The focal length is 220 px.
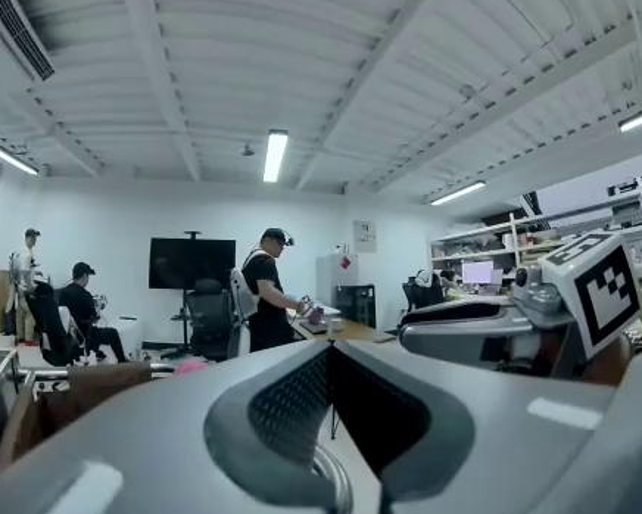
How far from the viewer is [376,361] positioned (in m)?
0.090

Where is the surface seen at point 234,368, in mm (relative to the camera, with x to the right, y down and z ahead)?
(-35, 46, 85)

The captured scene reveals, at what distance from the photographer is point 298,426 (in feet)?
0.290

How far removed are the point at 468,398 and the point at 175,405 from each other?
93mm

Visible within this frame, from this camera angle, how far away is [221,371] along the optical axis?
8.2cm

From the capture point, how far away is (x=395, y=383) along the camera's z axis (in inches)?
2.93

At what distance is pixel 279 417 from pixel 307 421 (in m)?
0.021

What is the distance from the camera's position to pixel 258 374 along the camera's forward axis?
0.268 feet

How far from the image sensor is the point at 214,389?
71 millimetres

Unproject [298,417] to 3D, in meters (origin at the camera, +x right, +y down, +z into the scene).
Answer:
(-0.010, 0.071, 0.089)

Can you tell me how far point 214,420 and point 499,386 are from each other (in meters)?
0.090

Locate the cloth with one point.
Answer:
(190, 367)

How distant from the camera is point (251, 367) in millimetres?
87

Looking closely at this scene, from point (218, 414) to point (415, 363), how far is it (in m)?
0.074

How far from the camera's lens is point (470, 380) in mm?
64
